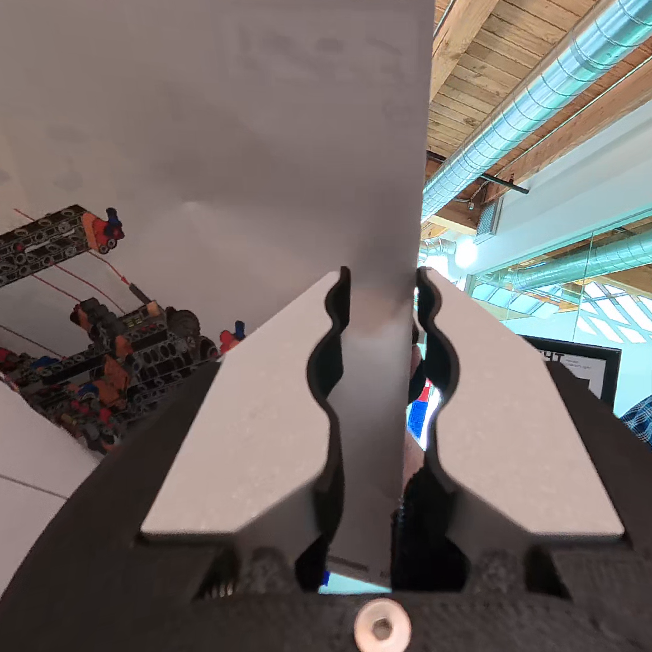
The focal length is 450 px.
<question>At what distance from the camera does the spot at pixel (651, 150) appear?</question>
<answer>Depth: 2.401 metres.</answer>
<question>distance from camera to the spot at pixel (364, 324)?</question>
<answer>Close to 0.149 metres.</answer>
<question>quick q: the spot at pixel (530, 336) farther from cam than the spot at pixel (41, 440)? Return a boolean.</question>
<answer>true</answer>
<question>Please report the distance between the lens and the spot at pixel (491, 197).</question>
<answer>4.427 metres.</answer>
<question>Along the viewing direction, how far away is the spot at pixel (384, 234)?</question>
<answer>That's 0.139 metres.</answer>
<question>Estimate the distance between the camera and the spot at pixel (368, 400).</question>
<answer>I'd estimate 0.152 metres.</answer>
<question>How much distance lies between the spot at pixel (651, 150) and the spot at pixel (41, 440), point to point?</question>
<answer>I'd say 3.206 metres.</answer>
